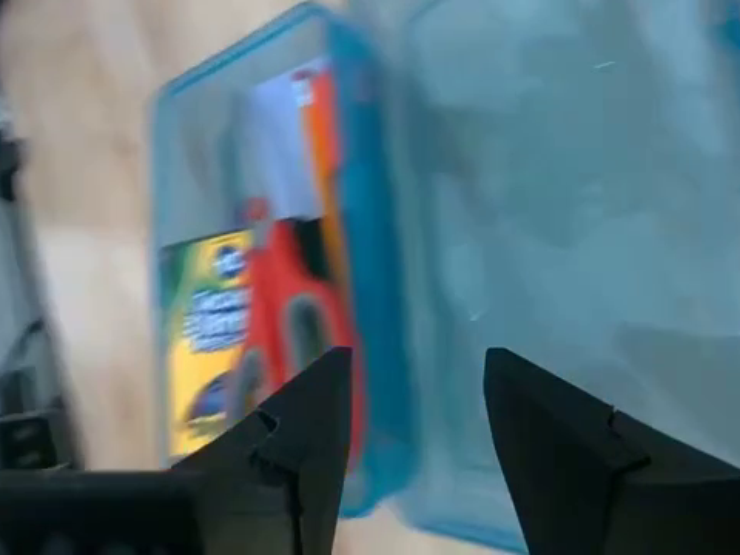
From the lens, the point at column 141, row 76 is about 35 centimeters away.
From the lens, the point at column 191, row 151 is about 31 centimeters away.
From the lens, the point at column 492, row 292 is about 20 centimeters away.
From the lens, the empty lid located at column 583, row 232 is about 18 centimeters away.
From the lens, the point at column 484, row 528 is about 19 centimeters away.
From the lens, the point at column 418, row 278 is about 22 centimeters away.
